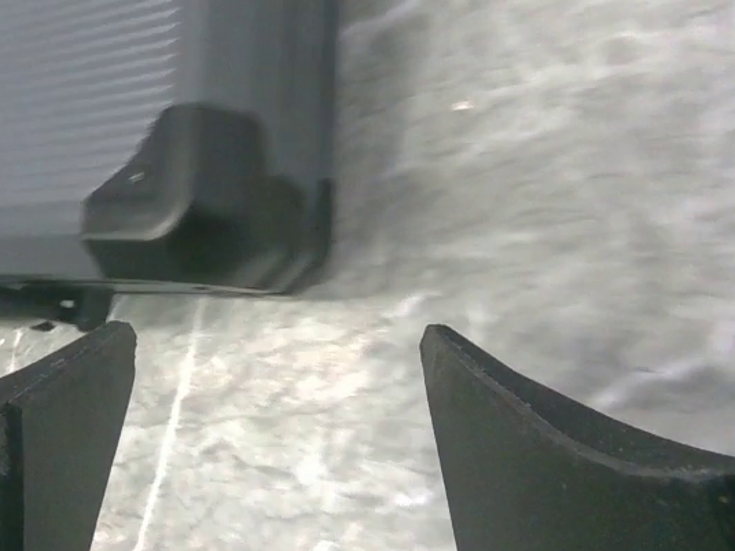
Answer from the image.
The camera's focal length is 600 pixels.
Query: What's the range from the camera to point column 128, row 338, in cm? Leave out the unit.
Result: 14.3
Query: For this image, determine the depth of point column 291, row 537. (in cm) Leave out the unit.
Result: 24.4
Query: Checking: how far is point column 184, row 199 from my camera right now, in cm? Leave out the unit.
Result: 16.4
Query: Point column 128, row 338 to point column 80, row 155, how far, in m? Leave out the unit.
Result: 0.071
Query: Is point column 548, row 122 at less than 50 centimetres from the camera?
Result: yes
